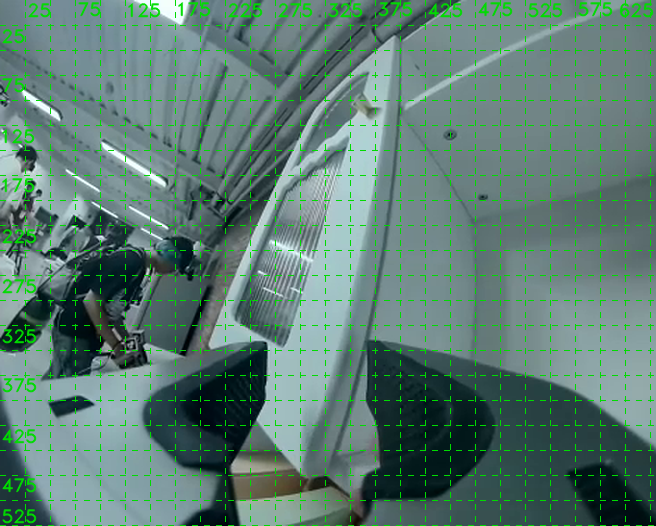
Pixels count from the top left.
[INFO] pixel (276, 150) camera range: 1.5 m
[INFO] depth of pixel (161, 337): 1.8 m
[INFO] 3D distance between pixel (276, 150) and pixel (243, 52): 0.8 m
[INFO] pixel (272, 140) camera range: 1.4 m
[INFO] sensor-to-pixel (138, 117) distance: 1.7 m
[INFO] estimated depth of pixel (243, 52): 1.0 m
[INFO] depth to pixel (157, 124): 1.8 m
